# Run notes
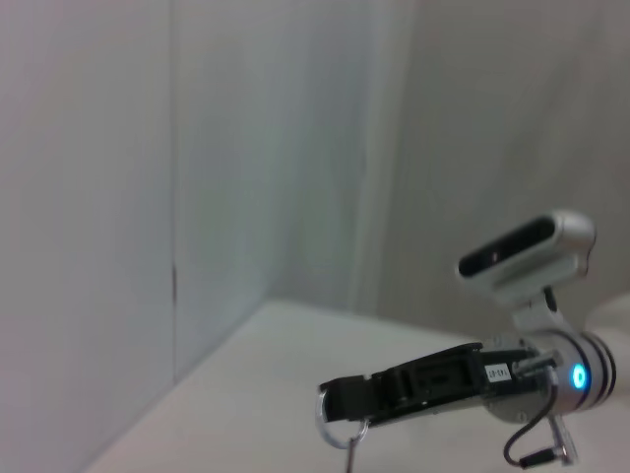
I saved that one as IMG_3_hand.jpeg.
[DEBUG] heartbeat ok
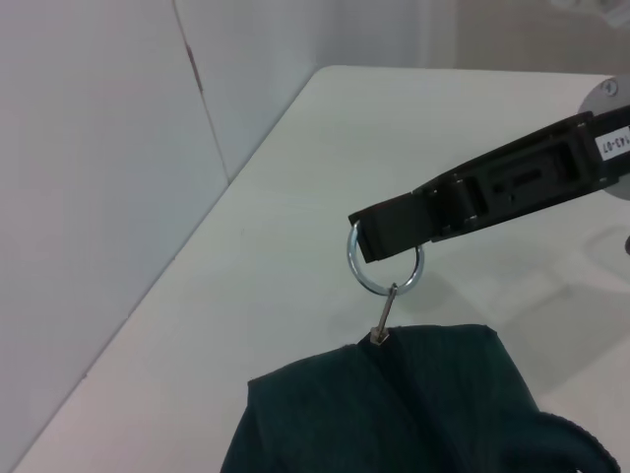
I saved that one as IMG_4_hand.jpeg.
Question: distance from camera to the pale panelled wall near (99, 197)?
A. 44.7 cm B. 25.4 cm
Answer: A.

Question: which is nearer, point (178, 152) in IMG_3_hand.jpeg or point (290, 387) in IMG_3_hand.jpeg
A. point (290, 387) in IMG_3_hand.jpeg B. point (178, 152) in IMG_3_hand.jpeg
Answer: B.

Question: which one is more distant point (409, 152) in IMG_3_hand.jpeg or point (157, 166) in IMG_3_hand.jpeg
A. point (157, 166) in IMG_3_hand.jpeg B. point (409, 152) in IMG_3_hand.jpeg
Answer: B.

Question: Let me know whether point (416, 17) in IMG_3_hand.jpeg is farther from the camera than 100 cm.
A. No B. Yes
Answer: B.

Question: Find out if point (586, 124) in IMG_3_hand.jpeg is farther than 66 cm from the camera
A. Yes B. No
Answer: A.

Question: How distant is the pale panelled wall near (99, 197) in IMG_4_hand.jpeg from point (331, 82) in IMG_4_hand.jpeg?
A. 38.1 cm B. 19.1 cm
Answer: A.

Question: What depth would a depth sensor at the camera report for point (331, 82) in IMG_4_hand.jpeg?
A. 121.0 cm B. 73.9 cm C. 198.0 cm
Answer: B.

